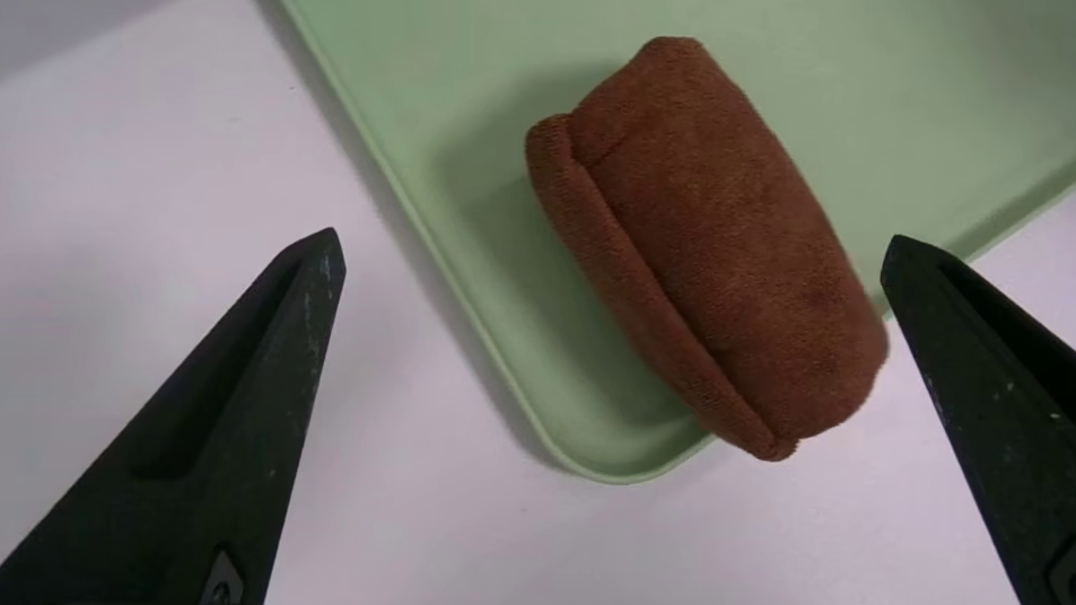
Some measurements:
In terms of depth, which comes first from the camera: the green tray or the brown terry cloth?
The brown terry cloth.
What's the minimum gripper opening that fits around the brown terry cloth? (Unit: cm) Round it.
Approximately 7 cm.
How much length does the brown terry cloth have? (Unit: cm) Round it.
Approximately 12 cm.
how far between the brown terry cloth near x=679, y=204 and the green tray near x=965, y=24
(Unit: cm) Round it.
Approximately 19 cm.
